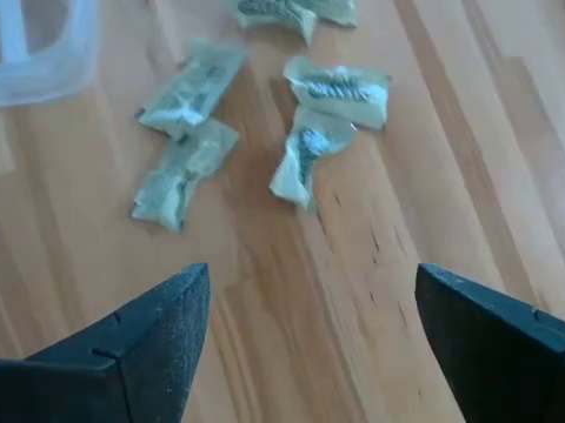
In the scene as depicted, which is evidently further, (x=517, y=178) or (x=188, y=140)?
(x=517, y=178)

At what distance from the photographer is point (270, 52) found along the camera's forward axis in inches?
8.22

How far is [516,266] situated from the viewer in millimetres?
219

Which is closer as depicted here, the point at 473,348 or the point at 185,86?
the point at 473,348

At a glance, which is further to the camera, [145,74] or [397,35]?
[397,35]

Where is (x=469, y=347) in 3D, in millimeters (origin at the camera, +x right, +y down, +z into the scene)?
(40, 29, 81)

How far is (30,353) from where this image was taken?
0.170 metres

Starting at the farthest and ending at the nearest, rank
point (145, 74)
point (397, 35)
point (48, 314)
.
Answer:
point (397, 35)
point (145, 74)
point (48, 314)

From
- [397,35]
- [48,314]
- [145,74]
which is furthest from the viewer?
[397,35]

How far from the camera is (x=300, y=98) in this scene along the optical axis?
204 mm

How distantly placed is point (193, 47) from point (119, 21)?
0.040m

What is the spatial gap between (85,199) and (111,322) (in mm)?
132

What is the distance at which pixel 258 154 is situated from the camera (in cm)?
20.1

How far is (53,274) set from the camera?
17.6 centimetres

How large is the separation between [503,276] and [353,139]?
0.381 feet

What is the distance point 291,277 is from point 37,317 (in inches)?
4.75

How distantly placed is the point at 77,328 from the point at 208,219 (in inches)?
3.12

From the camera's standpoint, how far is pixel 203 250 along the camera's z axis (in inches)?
7.46

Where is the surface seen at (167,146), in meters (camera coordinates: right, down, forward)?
(-0.058, -0.033, 0.192)

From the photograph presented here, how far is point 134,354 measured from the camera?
0.206 feet

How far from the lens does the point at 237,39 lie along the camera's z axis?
207 mm

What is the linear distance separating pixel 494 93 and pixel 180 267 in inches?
8.24

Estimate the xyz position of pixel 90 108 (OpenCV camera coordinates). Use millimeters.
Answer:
(-96, -51, 188)
